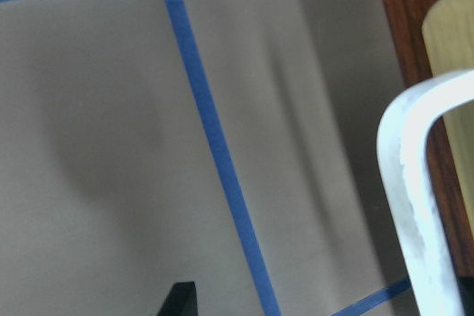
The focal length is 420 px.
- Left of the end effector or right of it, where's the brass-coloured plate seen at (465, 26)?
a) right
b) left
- a)
